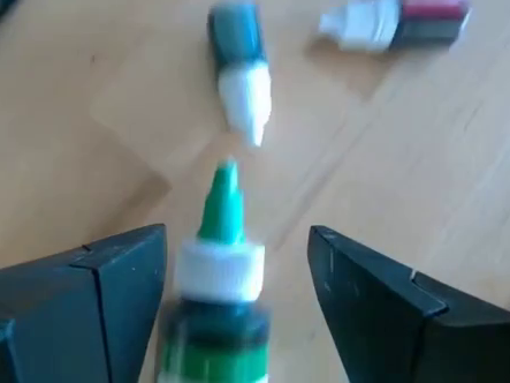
Compared to the red vial at pixel (419,20), is the bottle at pixel (222,279) more to the left or to the right in this photo?
=> left
As seen in the frame, should the bottle at pixel (222,279) be carried up or down to reach the red vial at pixel (419,20)?
=> up
Moving 9 cm along the pointing direction, do the gripper's fingertips undershoot the red vial at pixel (419,20)? (yes/no)
=> no
